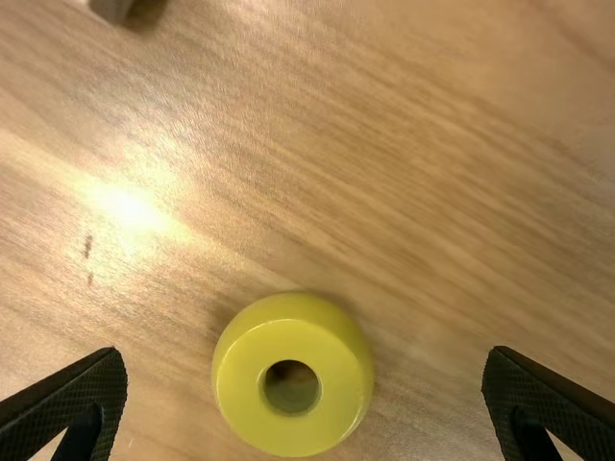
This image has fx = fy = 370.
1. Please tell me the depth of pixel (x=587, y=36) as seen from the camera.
Approx. 10.7 cm
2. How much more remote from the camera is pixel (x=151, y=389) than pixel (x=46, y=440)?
Approx. 6.1 cm
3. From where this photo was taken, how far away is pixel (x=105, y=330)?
Approx. 12.8 cm
